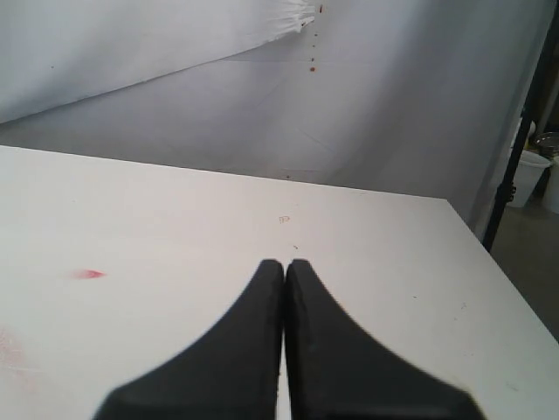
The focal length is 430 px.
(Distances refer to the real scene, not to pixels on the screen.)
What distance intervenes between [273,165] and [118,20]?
17.48 inches

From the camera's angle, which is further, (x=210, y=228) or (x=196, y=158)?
(x=196, y=158)

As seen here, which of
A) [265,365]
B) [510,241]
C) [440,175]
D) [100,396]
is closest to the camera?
[265,365]

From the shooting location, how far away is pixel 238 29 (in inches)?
34.86

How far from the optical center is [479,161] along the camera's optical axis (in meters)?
1.019

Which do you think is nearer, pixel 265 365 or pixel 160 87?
pixel 265 365

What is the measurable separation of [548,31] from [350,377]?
3.459ft

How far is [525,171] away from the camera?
2438 mm

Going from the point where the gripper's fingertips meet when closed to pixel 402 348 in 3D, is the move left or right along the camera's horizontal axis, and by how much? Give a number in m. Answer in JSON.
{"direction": "right", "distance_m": 0.116}

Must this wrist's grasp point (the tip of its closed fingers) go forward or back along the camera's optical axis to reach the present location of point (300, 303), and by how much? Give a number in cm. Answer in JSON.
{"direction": "back", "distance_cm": 2.9}

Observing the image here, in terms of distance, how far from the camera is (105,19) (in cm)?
86.9

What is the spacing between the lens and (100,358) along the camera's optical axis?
35.5 centimetres

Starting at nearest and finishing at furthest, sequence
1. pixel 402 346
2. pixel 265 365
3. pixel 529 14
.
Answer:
pixel 265 365 → pixel 402 346 → pixel 529 14

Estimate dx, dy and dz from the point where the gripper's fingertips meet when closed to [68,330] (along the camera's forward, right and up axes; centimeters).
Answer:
(25.6, -18.3, -8.5)

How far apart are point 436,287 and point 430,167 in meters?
0.571

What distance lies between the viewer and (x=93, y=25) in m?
0.874

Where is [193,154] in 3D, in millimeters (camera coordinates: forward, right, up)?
(1006, -199, 90)

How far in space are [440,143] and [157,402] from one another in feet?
3.388

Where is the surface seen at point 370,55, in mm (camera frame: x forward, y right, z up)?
(915, 195, 290)

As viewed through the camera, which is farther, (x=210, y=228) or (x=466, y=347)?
(x=210, y=228)

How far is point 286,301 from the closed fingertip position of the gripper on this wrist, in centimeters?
2.2

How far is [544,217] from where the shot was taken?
98.96 inches

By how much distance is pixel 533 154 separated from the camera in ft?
8.474

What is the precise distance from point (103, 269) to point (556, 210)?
2847 millimetres

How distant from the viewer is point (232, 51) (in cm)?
90.5

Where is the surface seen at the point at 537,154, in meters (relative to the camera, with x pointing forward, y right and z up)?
(2.606, 1.553, 0.231)

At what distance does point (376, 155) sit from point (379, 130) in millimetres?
59
